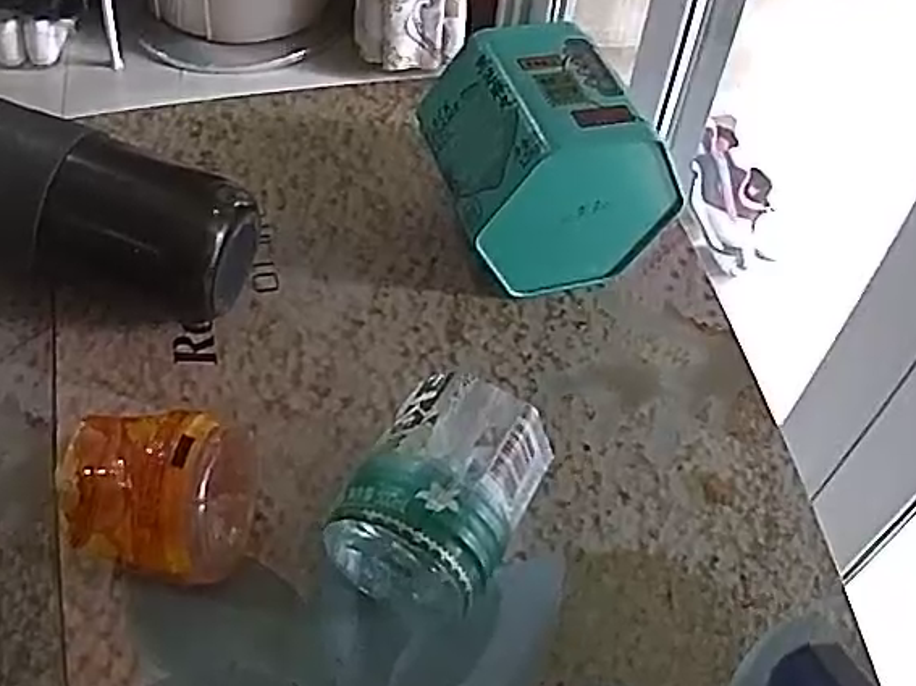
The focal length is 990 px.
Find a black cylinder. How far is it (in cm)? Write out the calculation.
Location: (7, 183)
Edge pixels: (50, 273), (95, 131)
Size in pixels = √((95 − 50)² + (273 − 131)²) = 149 px
Actual size ≈ 6.8 cm
Distance = focal length × actual size / size in pixels = 990 × 6.8 / 149 = 45.2 cm
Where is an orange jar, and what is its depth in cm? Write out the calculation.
Location: (151, 489)
Edge pixels: (156, 414), (156, 575)
Size in pixels = 575 − 414 = 161 px
Actual size ≈ 5.9 cm
Distance = focal length × actual size / size in pixels = 990 × 5.9 / 161 = 36.3 cm
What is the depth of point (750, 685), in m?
0.37
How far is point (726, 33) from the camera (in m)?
1.10
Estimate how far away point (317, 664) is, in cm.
37.2
